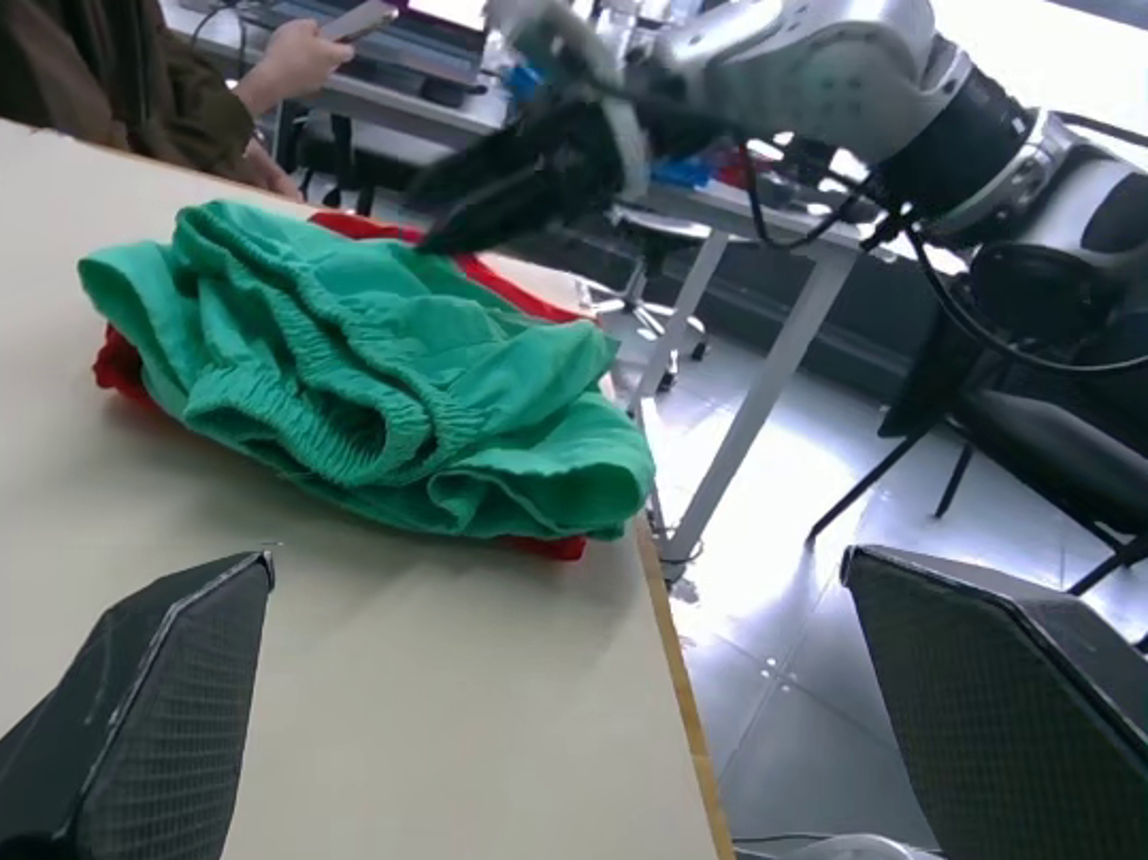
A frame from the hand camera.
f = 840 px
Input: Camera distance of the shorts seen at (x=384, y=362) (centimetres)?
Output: About 30.7 cm from the camera.
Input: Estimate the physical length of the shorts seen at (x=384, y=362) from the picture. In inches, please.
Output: I'd put the shorts seen at (x=384, y=362) at 8.8 in.
